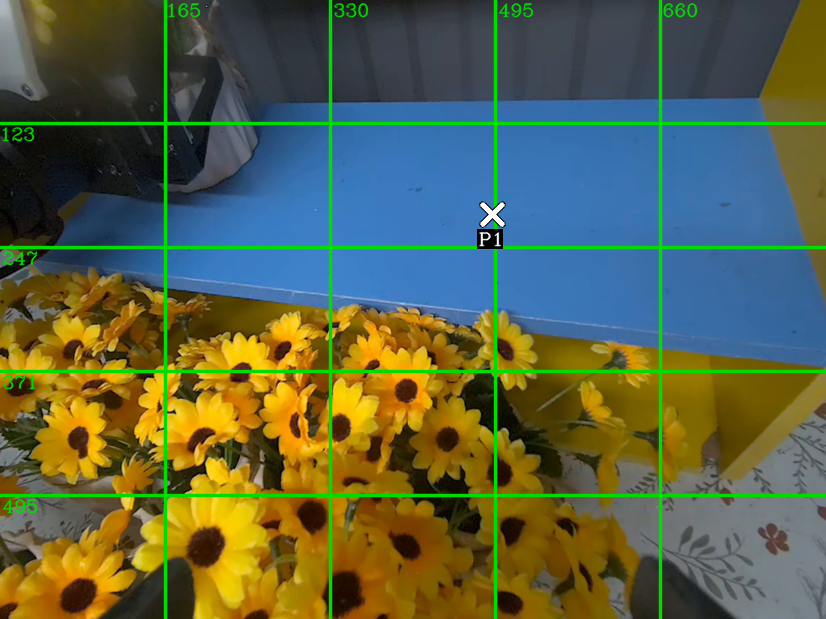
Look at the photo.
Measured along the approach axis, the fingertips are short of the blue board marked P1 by 22.2 cm.
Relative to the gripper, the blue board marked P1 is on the right.
